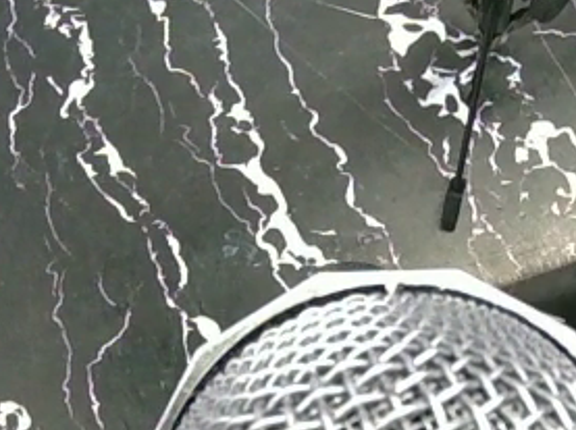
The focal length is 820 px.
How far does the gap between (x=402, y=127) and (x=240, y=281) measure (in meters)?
0.107

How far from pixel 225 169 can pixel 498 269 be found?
0.139m

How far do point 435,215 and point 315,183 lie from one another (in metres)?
0.059

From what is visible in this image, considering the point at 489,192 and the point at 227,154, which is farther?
the point at 227,154

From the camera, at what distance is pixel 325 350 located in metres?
0.077

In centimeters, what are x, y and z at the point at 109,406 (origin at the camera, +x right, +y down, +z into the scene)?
(-8.3, 9.0, 38.9)

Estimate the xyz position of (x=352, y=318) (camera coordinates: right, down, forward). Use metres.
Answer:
(0.006, 0.010, 0.080)

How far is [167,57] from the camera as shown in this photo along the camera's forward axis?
0.422 meters

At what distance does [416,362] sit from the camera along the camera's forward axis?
72mm

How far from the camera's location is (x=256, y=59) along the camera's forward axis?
0.414 meters

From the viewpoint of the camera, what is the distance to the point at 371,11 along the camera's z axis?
410mm

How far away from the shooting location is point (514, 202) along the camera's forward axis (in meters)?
0.378

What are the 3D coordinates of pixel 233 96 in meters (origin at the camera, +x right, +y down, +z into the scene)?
(-0.025, -0.057, 0.412)

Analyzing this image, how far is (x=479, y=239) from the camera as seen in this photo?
37.6 centimetres

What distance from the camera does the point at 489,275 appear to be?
0.372 m

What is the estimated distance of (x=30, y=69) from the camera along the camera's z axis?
0.432m

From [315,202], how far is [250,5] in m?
0.105

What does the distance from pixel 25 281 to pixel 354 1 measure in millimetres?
209

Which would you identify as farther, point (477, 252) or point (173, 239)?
point (173, 239)

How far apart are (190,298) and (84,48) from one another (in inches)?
5.39
